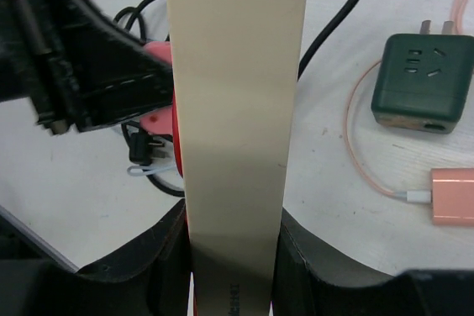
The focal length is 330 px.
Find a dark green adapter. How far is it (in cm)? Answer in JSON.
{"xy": [425, 73], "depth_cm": 21.8}
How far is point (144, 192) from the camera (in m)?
0.40
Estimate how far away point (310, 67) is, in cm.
31.5
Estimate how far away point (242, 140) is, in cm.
8.1
